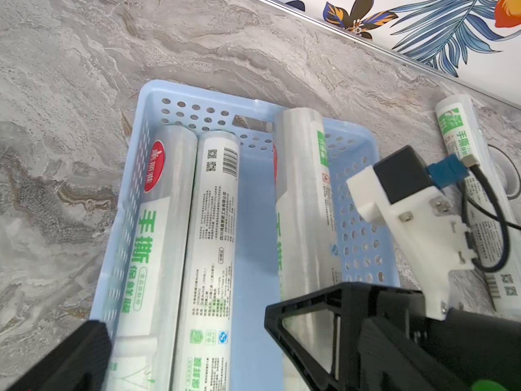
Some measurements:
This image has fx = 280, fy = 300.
Query: Along the gripper's forward direction, how far do the fingertips have left to the barcode seen at (229, 156), in centimeters? Roughly is fine. Use a full sentence.
Result: Measured along the approach axis, the fingertips are short of the barcode seen at (229, 156) by 20 cm.
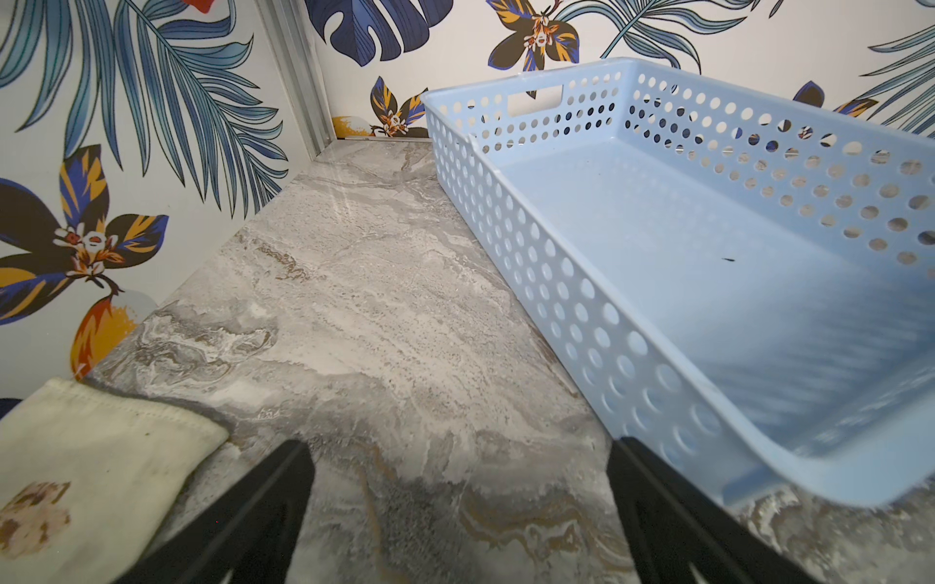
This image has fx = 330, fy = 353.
Query: Along the gripper's forward direction, how far do the fingertips have left to the light-blue basket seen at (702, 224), in centimeters? Roughly is fine. Use a full sentence.
Result: Measured along the approach axis, the fingertips are short of the light-blue basket by 21 cm.
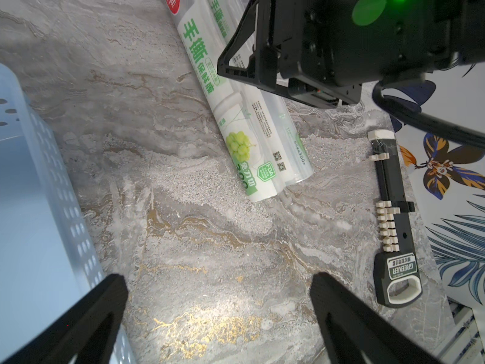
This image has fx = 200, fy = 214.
Query: Along the gripper's forward direction, how far do the fingertips have left to the light-blue basket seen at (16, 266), in centimeters? Roughly is fine. Use a full sentence.
Result: Measured along the approach axis, the fingertips are short of the light-blue basket by 6 cm.
